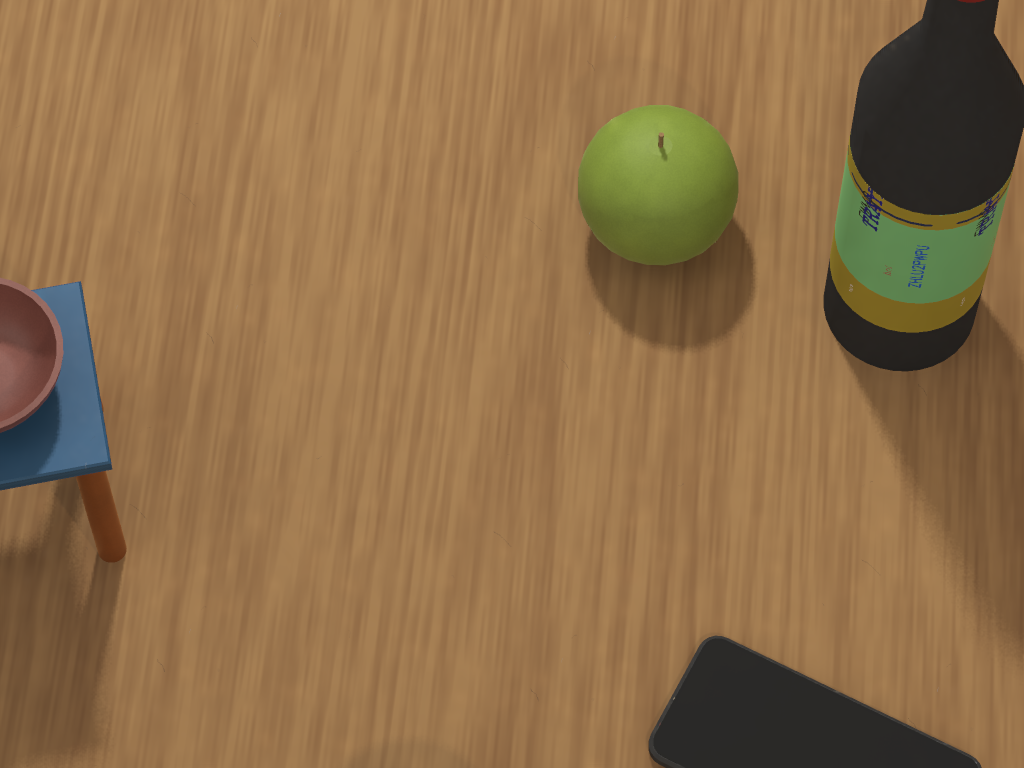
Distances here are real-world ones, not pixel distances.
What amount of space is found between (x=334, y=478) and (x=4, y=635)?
17.5cm

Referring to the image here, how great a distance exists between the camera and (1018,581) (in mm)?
1496

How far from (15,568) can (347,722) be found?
0.589 ft

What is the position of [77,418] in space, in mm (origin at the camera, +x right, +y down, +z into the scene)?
(-197, 16, 1419)

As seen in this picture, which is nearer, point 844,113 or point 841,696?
point 841,696

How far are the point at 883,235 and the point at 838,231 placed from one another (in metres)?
0.050

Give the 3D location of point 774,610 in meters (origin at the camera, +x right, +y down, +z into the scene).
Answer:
(0.125, 0.108, 1.490)

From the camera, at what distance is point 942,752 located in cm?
144.7

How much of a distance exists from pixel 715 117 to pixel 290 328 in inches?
9.78

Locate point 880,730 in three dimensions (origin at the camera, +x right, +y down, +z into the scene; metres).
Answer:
(0.171, 0.160, 1.453)

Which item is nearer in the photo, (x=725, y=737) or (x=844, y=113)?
(x=725, y=737)

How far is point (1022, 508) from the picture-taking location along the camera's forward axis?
4.968ft

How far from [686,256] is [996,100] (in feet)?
0.735

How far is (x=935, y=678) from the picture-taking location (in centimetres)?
147.3

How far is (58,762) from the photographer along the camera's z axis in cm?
145.7

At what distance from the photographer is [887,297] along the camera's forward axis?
1.490 meters

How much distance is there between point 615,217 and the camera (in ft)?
5.018

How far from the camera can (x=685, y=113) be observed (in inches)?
60.80

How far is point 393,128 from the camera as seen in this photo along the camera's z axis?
1618mm

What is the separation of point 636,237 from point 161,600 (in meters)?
0.289
